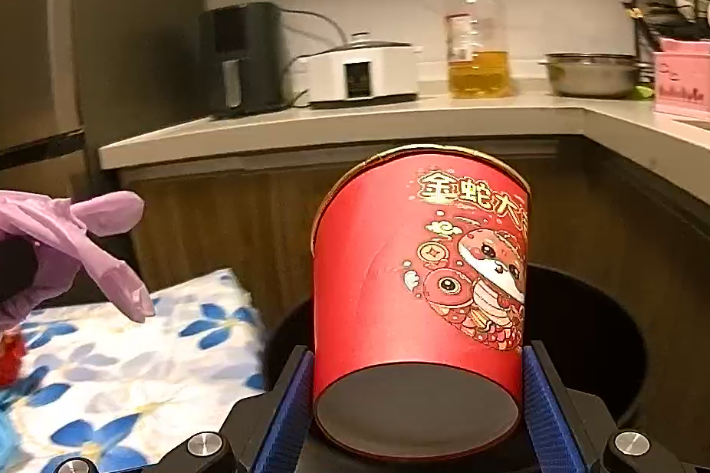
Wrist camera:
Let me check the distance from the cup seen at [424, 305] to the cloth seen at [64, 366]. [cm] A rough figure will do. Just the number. 43
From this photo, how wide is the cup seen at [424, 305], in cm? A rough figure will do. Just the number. 6
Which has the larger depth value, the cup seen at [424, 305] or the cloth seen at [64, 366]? cloth
